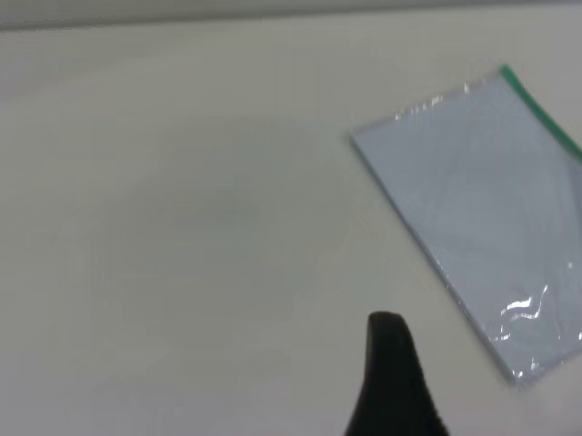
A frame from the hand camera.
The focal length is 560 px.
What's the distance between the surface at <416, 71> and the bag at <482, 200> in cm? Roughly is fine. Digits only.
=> 18
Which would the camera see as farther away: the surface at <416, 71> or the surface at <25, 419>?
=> surface at <416, 71>
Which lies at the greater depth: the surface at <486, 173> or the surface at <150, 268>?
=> surface at <486, 173>
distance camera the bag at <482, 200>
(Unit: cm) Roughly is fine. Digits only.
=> 60
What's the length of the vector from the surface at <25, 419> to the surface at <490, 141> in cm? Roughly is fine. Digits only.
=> 54
